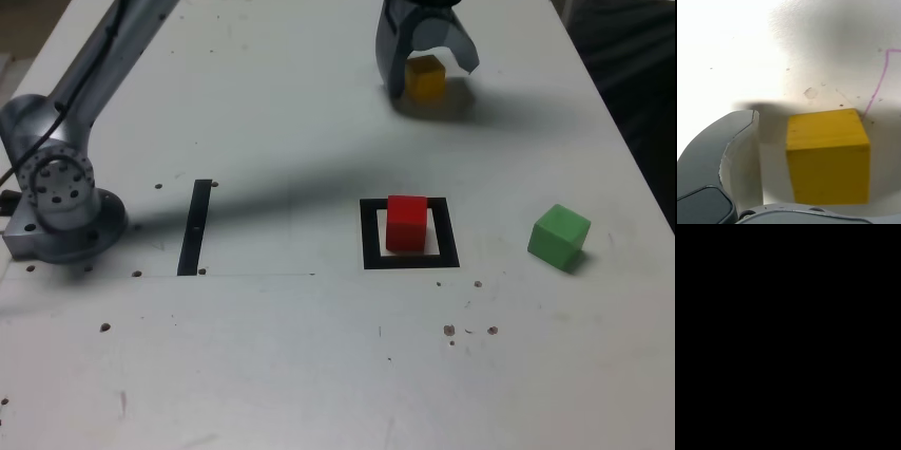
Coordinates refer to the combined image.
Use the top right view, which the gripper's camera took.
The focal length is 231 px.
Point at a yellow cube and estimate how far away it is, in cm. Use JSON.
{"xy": [828, 154], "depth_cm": 11.2}
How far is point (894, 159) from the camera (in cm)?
15.3
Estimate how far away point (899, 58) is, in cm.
12.0
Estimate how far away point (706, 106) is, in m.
0.156
